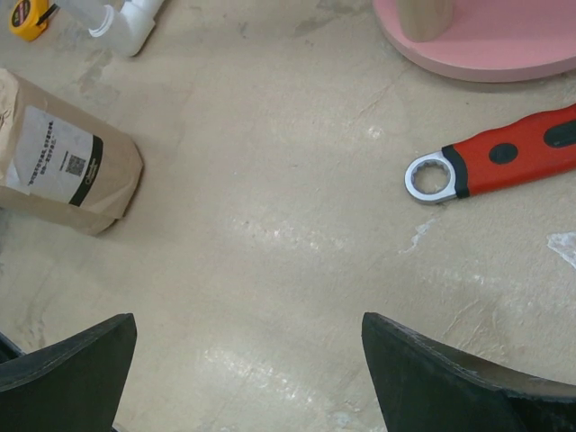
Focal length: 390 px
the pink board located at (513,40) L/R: Right.
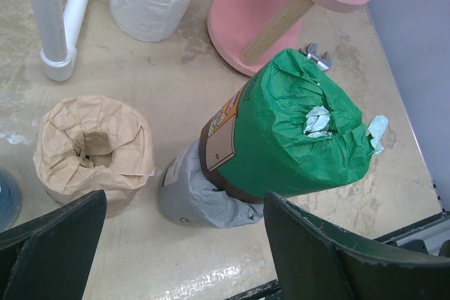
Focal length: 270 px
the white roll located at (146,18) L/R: Left.
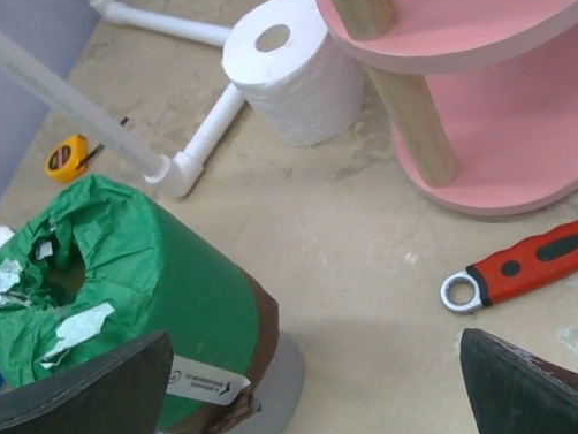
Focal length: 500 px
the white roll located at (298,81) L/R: Left.
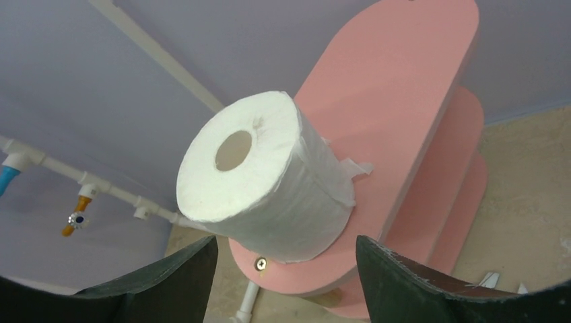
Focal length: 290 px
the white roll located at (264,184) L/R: Left.
